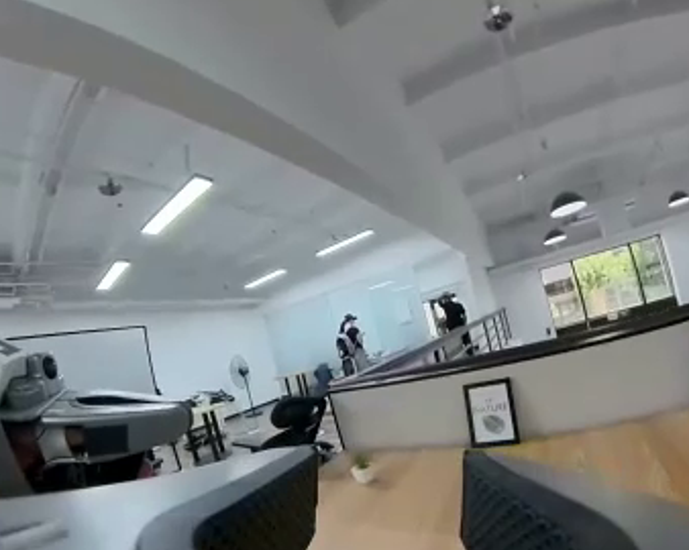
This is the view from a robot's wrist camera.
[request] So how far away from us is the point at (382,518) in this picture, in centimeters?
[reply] 58.0
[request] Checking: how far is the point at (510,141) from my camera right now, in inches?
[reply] 155.3
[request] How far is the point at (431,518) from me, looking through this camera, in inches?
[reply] 20.7
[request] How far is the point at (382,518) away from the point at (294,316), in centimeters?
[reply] 574.5
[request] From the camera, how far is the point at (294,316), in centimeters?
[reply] 621.3
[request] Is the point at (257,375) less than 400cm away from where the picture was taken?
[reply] no
